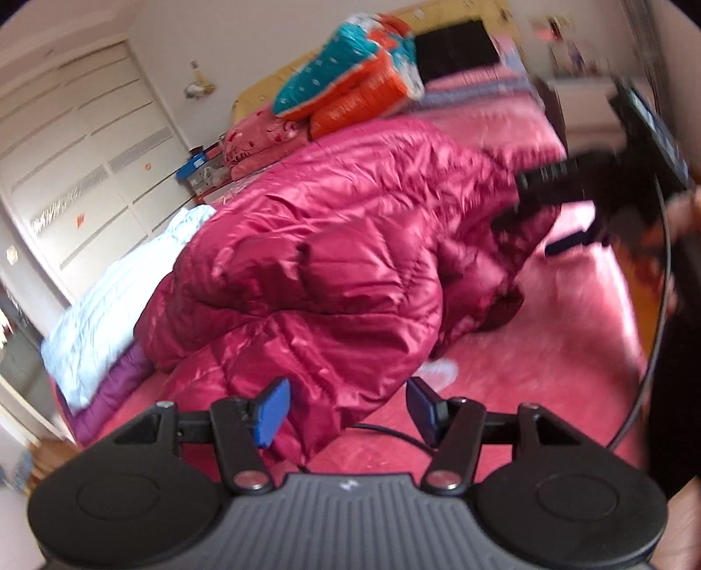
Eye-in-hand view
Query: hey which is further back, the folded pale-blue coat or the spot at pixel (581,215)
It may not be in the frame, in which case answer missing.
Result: the folded pale-blue coat
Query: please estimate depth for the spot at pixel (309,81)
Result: 110.1 cm
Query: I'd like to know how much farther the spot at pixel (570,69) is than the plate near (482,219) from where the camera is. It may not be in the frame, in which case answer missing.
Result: missing
